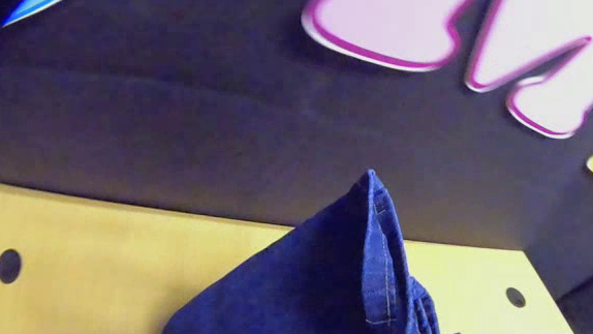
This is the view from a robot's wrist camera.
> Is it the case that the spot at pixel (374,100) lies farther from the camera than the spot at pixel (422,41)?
Yes.
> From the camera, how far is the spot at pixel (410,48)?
About 8.9 in.
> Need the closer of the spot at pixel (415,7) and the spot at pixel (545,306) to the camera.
The spot at pixel (415,7).
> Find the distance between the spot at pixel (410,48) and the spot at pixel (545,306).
About 24.6 in.
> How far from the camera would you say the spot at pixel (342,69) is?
About 9.9 in.
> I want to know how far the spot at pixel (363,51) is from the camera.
About 9.2 in.
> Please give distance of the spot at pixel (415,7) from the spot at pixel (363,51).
About 2.1 in.
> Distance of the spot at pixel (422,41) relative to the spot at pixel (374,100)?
About 2.9 in.
